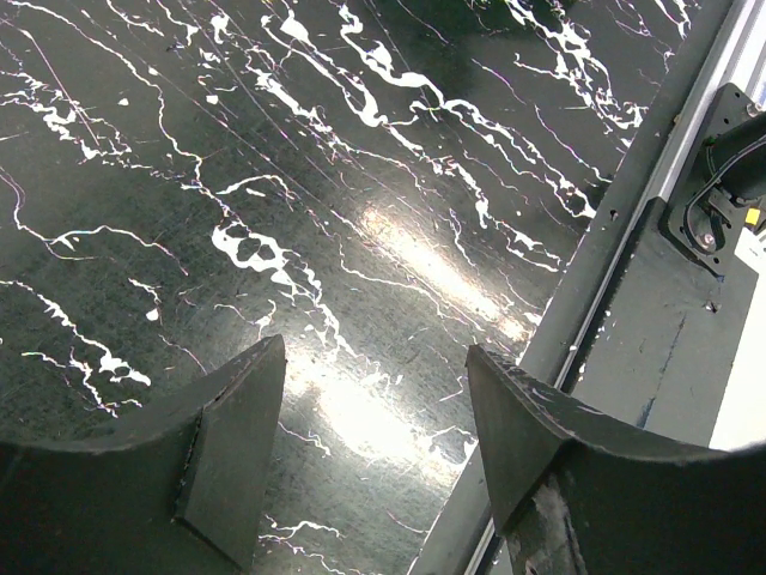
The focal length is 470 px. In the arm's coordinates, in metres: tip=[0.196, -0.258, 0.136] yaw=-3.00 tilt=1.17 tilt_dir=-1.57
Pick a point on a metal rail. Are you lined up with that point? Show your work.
Metal rail: at (670, 156)
Spot straight below the gripper: (311, 384)
Gap right in the picture ≈ 0.311 m
Gap up in the picture ≈ 0.210 m
Picture right, in the arm's axes = (cos(yaw), sin(yaw)) = (cos(-3.00), sin(-3.00)) = (-0.990, -0.141)
Picture up, in the arm's axes = (-sin(yaw), cos(yaw)) = (0.141, -0.990)
Move = gap right × picture right + gap up × picture up = 0.311 × (-0.990, -0.141) + 0.210 × (0.141, -0.990) = (-0.278, -0.252) m
Target = tip + move = (0.196, -0.258) + (-0.278, -0.252) = (-0.082, -0.510) m
Length of the move = √((-0.278)² + (-0.252)²) = 0.375 m
Lined up (within 0.02 m)? 0.375 ≥ 0.02, so no
